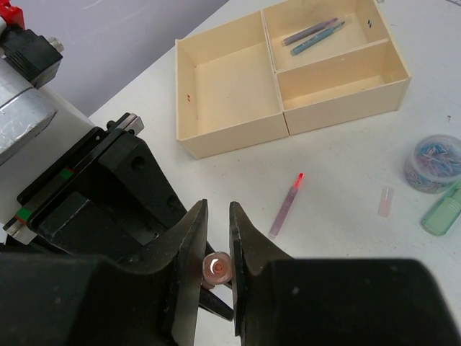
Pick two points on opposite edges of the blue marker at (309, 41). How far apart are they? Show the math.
Actual size ≈ 10.8 cm
Opposite edges: (291, 53), (344, 22)
Size in the image = √((344 - 291)² + (53 - 22)²) = 61 px
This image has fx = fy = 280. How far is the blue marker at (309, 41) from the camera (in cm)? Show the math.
Distance from the camera = focal length · actual size / size in the image = 280 · 10.8 / 61 = 49.6 cm
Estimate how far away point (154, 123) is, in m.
0.57
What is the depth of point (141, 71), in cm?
68.4
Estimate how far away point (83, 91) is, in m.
0.64
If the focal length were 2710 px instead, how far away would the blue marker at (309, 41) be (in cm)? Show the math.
Distance from the camera = focal length · actual size / size in the image = 2710 · 10.8 / 61 = 479.8 cm
